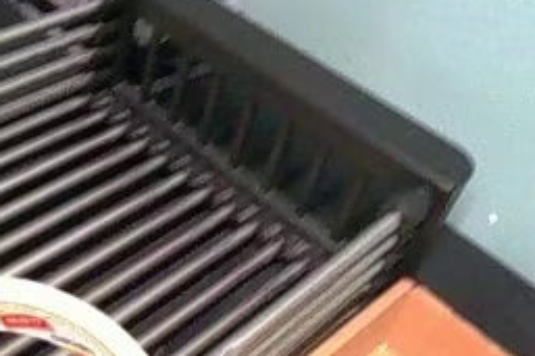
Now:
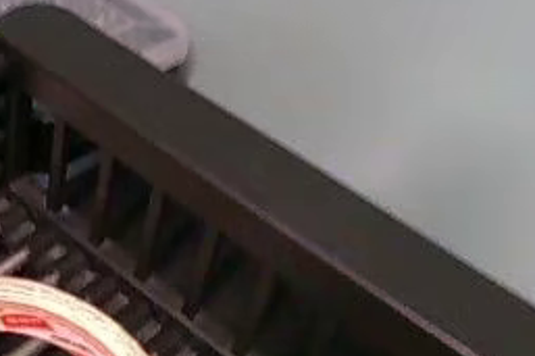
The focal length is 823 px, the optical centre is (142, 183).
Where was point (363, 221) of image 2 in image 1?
[345, 90]
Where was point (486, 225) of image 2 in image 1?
[439, 129]
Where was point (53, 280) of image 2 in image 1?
[141, 144]
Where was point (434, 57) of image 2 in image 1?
[405, 10]
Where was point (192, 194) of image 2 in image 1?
[239, 74]
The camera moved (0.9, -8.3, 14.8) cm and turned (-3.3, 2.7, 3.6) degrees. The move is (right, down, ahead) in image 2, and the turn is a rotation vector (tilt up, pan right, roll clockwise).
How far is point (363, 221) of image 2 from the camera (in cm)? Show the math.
In image 1: (345, 90)
Lens distortion: small
With the camera's turn undone = (345, 90) rotated by (3.3, -2.7, -3.6) degrees = (298, 31)
Parallax in y = 31 - 221 = -190 px
Pixels from centre = 31 - 183 = -152 px
Depth = (focal length · move down - pixels from centre · move ahead) / parallax = (823 · (-8.3) - (-152) · 14.8) / (-190) = (-6830.9 - (-2249.6)) / (-190) = -4581.3 / (-190) = 24.1 cm
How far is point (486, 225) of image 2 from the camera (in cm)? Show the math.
In image 1: (439, 129)
Lens distortion: small
With the camera's turn undone = (439, 129) rotated by (3.3, -2.7, -3.6) degrees = (392, 65)
Parallax in y = 65 - 225 = -160 px
Pixels from centre = 65 - 183 = -118 px
Depth = (focal length · move down - pixels from centre · move ahead) / parallax = (823 · (-8.3) - (-118) · 14.8) / (-160) = (-6830.9 - (-1746.4)) / (-160) = -5084.5 / (-160) = 31.8 cm
